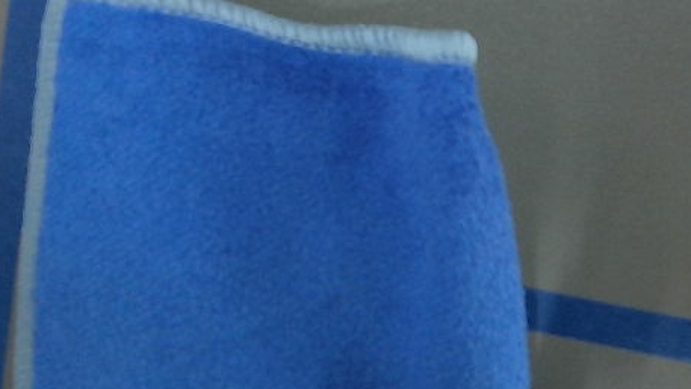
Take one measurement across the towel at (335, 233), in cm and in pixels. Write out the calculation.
Physical span: about 11.1 cm
Opposite edges: (21, 233), (513, 233)
Span in pixels = 513 - 21 = 492 px
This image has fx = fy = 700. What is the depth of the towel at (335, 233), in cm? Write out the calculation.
Distance from the camera = focal length * physical span / span in pixels = 700 * 11.1 / 492 = 15.8 cm
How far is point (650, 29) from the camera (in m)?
0.156
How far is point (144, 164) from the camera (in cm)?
15.5
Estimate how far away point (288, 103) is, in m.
0.153
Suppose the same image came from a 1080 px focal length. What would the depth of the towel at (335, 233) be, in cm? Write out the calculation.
Distance from the camera = focal length * physical span / span in pixels = 1080 * 11.1 / 492 = 24.4 cm
